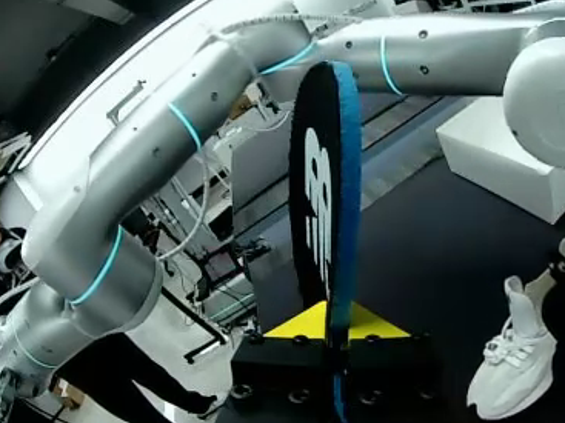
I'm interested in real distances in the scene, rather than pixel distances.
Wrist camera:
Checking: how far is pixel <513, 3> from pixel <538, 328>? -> About 4.19 metres.
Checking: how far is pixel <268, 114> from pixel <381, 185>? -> About 3.30 metres.
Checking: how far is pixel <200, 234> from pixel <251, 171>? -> About 0.61 metres.
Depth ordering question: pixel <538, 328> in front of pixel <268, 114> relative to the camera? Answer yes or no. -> Yes.
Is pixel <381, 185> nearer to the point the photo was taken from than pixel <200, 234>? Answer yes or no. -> Yes.
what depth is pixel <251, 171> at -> About 1.88 metres.
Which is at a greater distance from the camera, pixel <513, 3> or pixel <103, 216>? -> Pixel <513, 3>.
